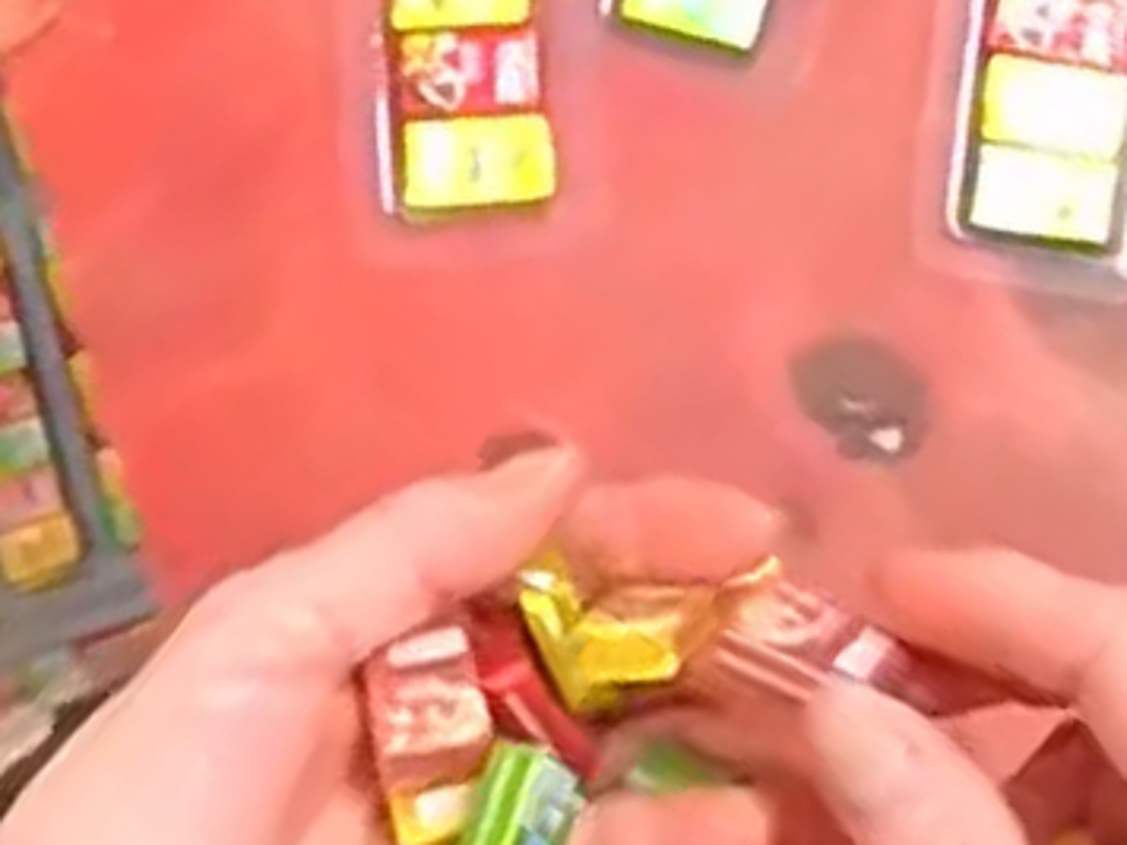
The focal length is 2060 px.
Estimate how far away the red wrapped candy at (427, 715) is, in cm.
30.5
